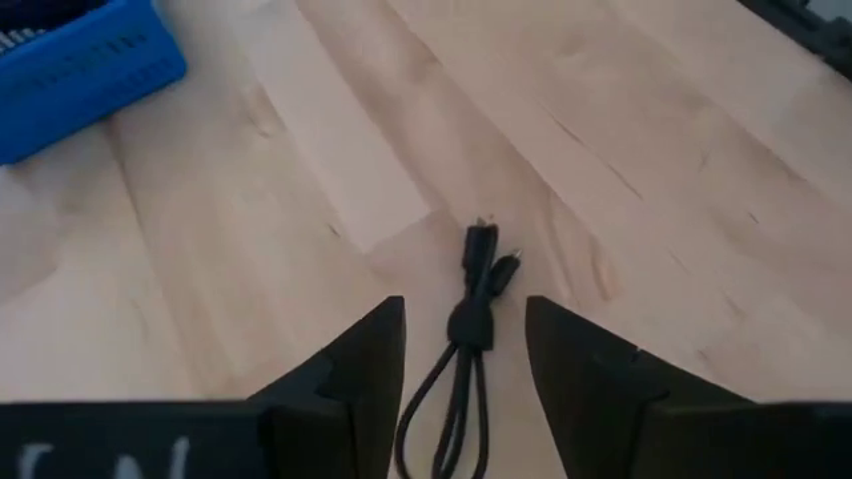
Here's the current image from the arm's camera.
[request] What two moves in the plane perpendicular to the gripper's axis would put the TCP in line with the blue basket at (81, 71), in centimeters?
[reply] 19.4 cm to the left; 6.4 cm up.
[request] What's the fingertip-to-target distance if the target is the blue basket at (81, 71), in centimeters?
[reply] 25.0 cm.
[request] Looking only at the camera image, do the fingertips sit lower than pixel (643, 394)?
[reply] No.
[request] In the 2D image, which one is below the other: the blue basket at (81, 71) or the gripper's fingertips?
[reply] The gripper's fingertips.
